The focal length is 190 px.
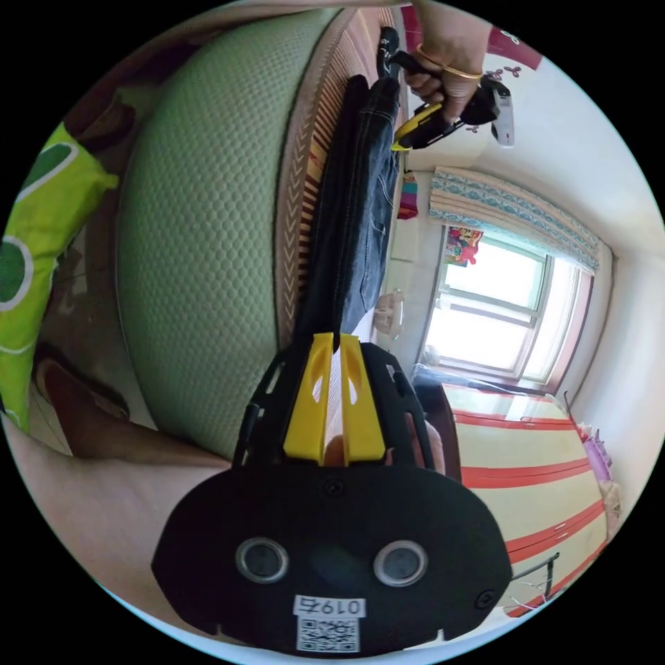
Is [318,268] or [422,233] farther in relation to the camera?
[422,233]

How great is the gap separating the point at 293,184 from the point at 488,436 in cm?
212.4

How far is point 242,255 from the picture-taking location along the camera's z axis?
0.494 ft

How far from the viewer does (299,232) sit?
0.20 m

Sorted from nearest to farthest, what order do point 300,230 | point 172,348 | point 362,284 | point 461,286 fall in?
point 172,348 < point 300,230 < point 362,284 < point 461,286

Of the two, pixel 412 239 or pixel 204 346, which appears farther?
pixel 412 239

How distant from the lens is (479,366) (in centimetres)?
275.9

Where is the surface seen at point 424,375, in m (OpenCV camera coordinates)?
(1.234, 0.489, 2.446)

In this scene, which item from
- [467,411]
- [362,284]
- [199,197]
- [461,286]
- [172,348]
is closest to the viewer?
[199,197]

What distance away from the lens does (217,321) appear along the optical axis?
0.514 feet

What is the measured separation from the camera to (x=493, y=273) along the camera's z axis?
2266 mm

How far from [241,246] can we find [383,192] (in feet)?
1.30

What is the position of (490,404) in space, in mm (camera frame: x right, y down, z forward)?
(1908, 793, 1832)

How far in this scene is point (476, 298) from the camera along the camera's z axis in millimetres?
2469

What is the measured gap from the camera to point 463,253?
7.282ft

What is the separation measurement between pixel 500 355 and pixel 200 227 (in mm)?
3917

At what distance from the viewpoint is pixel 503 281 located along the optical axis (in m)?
2.26

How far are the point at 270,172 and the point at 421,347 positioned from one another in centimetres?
290.6

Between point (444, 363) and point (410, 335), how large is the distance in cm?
83.3

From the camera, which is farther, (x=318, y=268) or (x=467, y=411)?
(x=467, y=411)

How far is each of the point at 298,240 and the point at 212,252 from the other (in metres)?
0.10

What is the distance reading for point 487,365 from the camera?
2.75 meters

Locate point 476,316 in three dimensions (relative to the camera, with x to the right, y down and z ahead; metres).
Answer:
(2.249, -0.347, 2.569)
